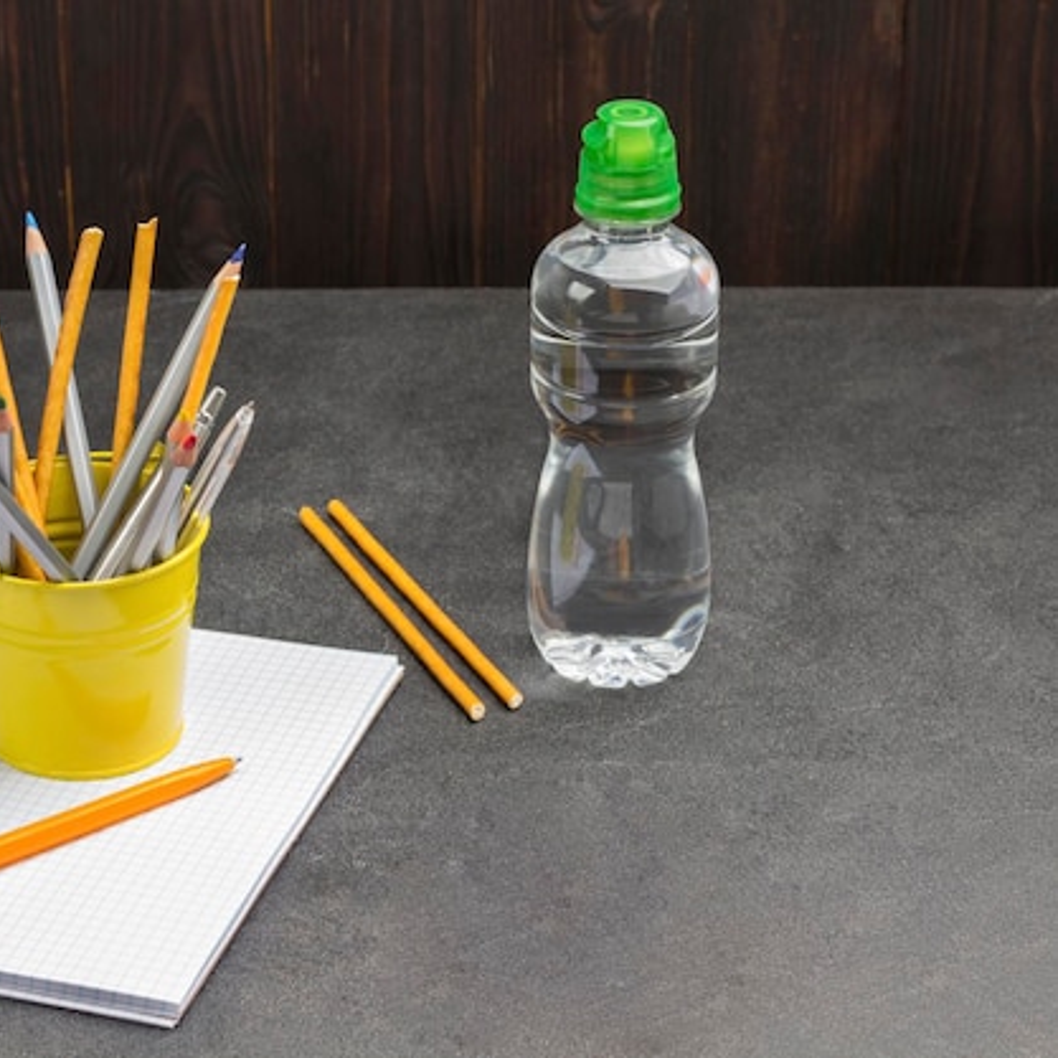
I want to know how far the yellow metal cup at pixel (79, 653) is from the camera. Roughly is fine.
49 inches.

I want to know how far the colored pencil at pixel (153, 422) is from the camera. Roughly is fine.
50 inches.

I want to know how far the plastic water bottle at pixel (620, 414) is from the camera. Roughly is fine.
53 inches.

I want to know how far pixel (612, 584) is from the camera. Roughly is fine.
53 inches.

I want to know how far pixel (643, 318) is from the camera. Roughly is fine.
53 inches.

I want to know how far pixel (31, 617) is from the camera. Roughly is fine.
49 inches.

